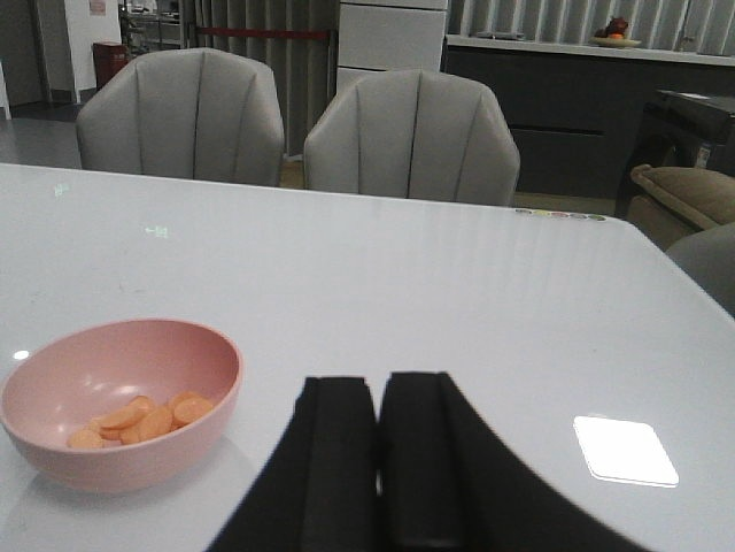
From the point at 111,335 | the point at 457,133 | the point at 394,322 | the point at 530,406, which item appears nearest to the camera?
the point at 111,335

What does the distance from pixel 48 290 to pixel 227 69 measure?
0.939 metres

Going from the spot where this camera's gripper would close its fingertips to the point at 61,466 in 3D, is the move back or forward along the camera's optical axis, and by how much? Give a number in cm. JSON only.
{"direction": "forward", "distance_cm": 17.2}

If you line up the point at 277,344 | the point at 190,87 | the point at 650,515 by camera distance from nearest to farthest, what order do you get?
1. the point at 650,515
2. the point at 277,344
3. the point at 190,87

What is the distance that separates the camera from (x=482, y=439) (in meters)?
0.088

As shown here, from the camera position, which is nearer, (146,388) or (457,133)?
(146,388)

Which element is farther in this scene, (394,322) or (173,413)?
(394,322)

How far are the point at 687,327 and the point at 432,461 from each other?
586 mm

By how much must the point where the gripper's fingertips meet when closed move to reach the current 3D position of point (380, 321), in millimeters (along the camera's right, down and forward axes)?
(13, 24, 423)

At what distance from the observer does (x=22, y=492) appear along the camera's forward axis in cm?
32.4

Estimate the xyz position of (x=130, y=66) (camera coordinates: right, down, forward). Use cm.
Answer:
(-55.4, -46.6, 135.1)

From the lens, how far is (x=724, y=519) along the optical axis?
34.6 cm

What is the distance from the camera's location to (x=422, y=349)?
0.499 meters

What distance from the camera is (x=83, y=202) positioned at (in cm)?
79.2

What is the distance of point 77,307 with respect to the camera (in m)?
0.524

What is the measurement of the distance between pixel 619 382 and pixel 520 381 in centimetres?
8.5

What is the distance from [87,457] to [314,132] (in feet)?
3.367

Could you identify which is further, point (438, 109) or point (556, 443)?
point (438, 109)

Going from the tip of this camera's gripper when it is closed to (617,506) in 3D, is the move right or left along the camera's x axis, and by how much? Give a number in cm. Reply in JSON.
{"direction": "right", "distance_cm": 15.2}

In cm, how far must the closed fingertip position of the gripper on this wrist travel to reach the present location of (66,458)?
23.4

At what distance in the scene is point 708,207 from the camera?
1.297 metres

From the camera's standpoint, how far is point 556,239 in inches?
31.07

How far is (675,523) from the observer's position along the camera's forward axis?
1.114ft

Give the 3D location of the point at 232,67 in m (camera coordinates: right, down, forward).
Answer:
(-0.313, -0.465, 1.352)

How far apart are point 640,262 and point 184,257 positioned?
0.567 metres

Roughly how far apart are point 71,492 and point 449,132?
1098 mm

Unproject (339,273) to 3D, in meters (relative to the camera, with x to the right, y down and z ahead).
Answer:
(-0.028, 0.011, 0.636)
